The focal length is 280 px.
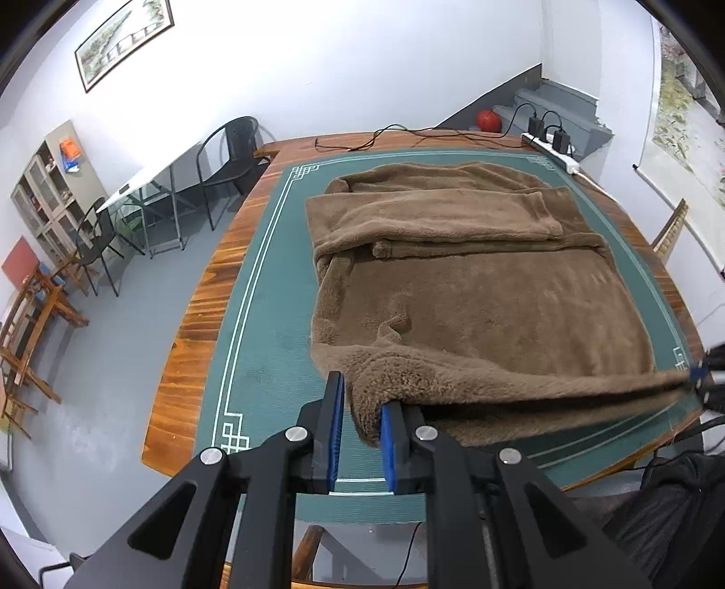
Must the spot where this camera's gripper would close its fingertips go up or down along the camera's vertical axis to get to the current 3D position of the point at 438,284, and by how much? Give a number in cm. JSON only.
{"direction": "up", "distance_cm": 6.3}

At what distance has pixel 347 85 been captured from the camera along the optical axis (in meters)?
1.509

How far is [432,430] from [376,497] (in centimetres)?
18.6

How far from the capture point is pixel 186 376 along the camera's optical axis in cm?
32.0

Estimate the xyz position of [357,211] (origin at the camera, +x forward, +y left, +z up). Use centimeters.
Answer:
(41.3, -0.3, 14.8)

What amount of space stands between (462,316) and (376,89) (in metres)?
1.998

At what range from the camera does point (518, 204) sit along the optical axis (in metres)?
0.392

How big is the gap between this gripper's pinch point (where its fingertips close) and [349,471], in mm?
153

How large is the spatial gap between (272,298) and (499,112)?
2240 mm

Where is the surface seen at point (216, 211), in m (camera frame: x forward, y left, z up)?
(2.095, 1.214, 0.830)

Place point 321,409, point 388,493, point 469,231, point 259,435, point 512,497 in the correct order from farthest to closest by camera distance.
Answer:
1. point 469,231
2. point 259,435
3. point 388,493
4. point 321,409
5. point 512,497

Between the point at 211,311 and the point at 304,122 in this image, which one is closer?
the point at 211,311

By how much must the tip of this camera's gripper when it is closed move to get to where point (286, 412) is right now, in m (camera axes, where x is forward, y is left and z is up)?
(0.145, 0.074, -0.079)

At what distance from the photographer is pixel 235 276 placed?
425 millimetres

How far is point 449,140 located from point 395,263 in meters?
0.572

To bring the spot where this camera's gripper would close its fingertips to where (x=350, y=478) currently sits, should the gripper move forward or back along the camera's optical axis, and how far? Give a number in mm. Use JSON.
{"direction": "forward", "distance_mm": 91}

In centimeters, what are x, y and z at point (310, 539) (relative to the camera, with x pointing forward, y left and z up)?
(60.8, 13.8, -70.7)

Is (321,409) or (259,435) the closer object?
(321,409)

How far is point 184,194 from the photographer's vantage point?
6.306 ft

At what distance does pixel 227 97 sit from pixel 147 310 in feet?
5.445

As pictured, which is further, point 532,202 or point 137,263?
point 137,263

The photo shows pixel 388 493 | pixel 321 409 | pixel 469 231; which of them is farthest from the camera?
pixel 469 231

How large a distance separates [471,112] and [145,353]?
2.840 metres

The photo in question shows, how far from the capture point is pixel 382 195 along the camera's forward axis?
437 millimetres

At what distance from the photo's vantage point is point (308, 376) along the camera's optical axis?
0.299 metres

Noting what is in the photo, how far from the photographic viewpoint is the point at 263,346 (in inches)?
13.06

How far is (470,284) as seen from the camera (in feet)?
1.079
